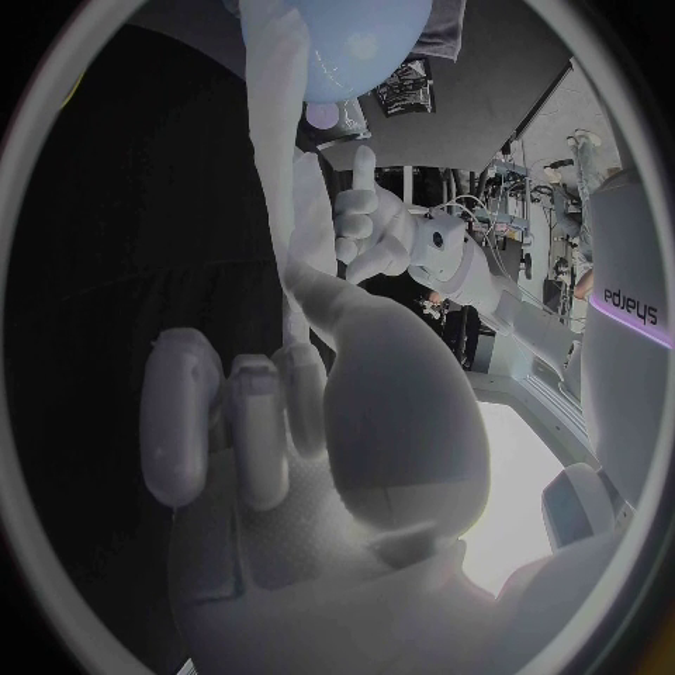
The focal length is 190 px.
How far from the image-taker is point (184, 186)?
0.392 meters

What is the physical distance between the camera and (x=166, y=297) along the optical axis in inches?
16.22

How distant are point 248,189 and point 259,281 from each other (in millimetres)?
322

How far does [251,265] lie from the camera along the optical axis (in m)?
0.719

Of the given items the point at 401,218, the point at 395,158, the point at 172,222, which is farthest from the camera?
the point at 395,158

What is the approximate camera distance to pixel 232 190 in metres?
0.565

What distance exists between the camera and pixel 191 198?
0.427 meters

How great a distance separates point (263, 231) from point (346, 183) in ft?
4.313

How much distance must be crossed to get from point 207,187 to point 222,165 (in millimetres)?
102

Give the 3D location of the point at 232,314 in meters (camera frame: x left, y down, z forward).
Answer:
(0.378, -0.071, 0.655)

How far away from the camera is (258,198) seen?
0.693m

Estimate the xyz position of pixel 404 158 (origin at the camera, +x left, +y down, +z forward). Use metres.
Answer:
(-0.250, -0.502, 0.520)

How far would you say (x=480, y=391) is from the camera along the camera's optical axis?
7.072ft

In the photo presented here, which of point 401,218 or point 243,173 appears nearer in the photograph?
point 401,218

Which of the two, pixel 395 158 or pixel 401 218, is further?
pixel 395 158

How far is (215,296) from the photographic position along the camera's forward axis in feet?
1.897

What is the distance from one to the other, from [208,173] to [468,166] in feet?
2.909

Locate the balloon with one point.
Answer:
(352, 34)

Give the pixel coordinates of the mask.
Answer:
(274, 141)
